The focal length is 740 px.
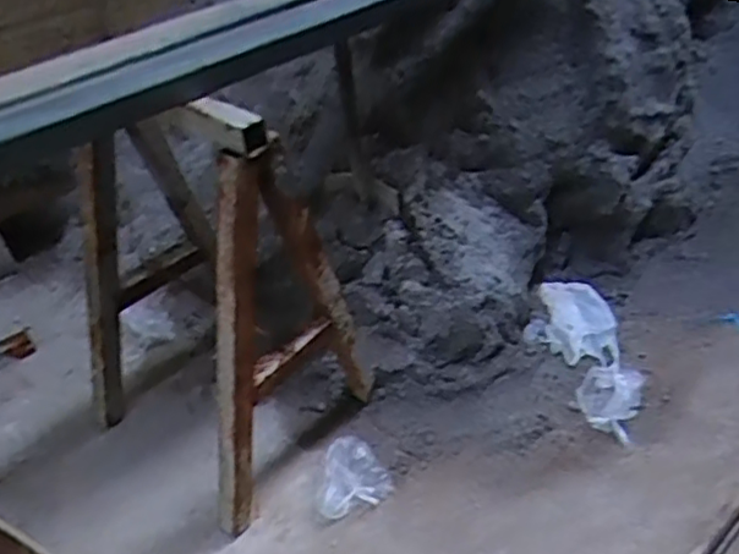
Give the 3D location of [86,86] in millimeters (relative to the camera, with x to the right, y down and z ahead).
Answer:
(-462, -312, 1210)

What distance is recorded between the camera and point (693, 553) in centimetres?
148.3

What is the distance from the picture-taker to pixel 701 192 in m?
2.027

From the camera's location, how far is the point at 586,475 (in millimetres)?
1622

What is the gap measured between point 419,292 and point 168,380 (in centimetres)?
70.5

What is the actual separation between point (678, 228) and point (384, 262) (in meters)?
0.866

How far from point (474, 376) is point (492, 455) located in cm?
19.9

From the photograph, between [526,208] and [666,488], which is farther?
[526,208]

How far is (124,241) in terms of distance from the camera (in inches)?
86.61

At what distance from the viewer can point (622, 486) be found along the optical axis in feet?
5.246

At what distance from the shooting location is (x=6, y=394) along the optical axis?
6.200ft

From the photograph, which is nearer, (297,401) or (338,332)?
(338,332)

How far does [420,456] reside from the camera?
1663 mm

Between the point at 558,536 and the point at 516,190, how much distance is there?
86.7 cm

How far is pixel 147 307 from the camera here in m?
2.075

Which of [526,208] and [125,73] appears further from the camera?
[526,208]

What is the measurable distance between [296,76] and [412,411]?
0.895m

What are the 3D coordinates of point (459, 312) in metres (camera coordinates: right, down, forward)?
(0.218, 0.086, 1.776)

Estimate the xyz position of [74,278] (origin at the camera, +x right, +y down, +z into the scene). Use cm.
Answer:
(-88.9, 0.4, 222.7)

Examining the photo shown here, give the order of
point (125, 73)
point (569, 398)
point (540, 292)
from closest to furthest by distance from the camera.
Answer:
1. point (125, 73)
2. point (569, 398)
3. point (540, 292)

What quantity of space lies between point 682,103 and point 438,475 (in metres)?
1.161

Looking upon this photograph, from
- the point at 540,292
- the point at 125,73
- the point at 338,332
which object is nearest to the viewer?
the point at 125,73

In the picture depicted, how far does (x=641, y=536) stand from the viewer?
1511mm
